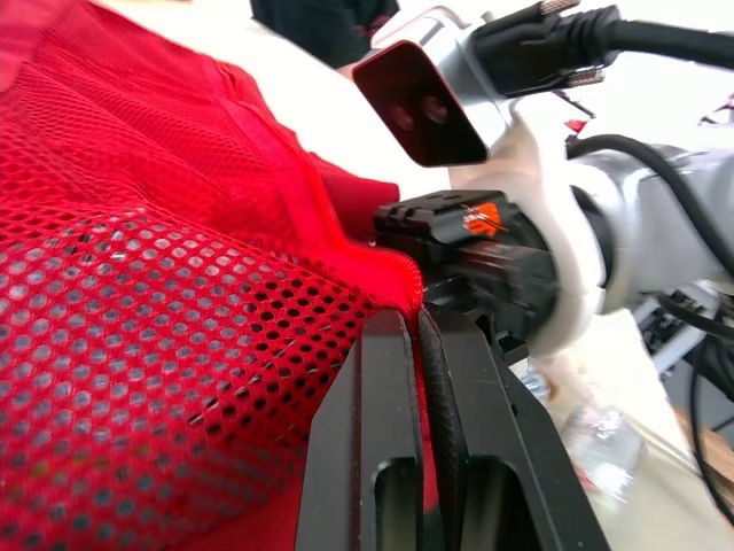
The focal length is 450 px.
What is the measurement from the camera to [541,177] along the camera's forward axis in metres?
0.12

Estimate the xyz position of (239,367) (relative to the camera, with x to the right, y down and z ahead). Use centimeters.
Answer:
(-2.8, 2.0, 9.8)

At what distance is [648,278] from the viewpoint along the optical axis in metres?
0.16

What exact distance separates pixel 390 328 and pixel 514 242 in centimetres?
6.4

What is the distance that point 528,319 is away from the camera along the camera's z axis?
12.7 cm

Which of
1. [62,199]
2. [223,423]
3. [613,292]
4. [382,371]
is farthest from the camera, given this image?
[613,292]

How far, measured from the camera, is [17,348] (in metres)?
0.09

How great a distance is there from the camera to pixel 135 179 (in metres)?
0.14

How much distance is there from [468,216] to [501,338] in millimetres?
36

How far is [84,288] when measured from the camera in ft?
0.33

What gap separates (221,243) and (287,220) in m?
0.03

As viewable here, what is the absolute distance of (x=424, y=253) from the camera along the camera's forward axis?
0.12 metres

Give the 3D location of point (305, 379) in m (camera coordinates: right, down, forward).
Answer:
(-0.014, 0.023, 0.099)

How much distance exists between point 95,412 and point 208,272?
0.135ft

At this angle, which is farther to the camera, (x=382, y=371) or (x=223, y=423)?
(x=223, y=423)

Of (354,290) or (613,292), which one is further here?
(613,292)

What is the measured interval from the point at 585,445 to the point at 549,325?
0.382 feet

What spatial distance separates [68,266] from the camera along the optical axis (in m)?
0.10

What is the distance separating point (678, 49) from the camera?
9.0 cm

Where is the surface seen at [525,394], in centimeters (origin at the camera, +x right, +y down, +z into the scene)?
(2.4, 1.8, 6.7)

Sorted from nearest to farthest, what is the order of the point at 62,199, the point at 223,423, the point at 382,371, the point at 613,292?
the point at 382,371 → the point at 223,423 → the point at 62,199 → the point at 613,292

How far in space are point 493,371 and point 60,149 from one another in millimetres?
141

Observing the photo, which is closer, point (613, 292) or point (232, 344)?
point (232, 344)
